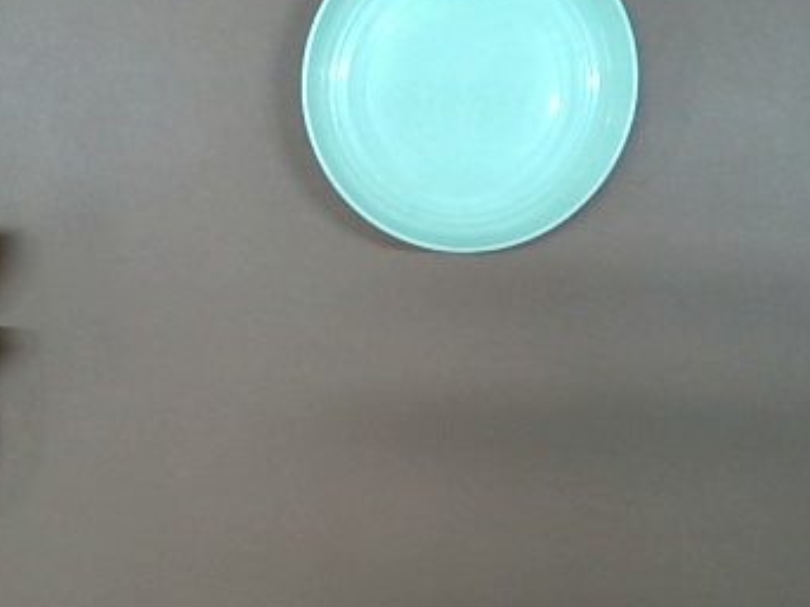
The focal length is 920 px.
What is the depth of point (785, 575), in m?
0.61
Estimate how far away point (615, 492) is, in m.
0.60
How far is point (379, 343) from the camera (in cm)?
58.8
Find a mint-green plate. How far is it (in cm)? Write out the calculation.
Pixel: (471, 48)
Endpoints: (303, 81), (636, 81)
Size in pixels = 636 − 303 = 333 px
Actual size ≈ 19.7 cm
Distance from the camera = focal length × actual size ÷ size in pixels = 920 × 19.7 ÷ 333 = 54.4 cm
